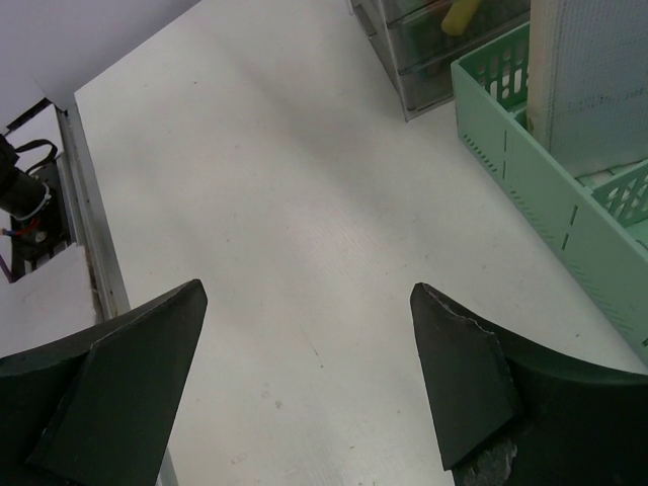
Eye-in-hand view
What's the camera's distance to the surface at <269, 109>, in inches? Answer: 20.9
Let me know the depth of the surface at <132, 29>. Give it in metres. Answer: 0.782
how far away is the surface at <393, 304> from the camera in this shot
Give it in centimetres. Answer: 33.9
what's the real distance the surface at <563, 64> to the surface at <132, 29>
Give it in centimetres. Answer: 82.2
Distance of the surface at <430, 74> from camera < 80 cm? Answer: yep
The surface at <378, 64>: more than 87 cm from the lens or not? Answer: nope
